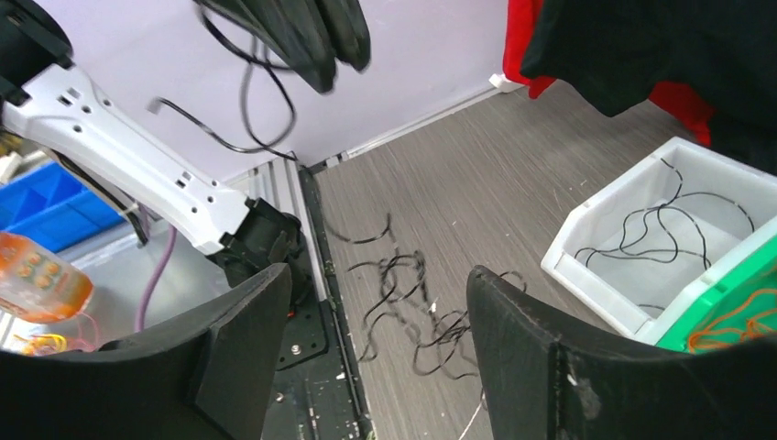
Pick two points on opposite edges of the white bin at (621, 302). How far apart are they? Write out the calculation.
Physical size ≈ 18.5 cm
Opposite edges: (584, 302), (740, 163)
Apparent size = √((740 - 584)² + (302 - 163)²) = 209 px
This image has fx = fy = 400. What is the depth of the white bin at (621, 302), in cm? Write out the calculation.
Distance from the camera = focal length · physical size / apparent size = 400 · 18.5 / 209 = 35.4 cm
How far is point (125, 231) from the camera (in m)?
0.739
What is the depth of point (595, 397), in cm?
6.0
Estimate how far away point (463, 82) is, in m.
0.732
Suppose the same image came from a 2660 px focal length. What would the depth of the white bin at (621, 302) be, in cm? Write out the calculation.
Distance from the camera = focal length · physical size / apparent size = 2660 · 18.5 / 209 = 235.5 cm
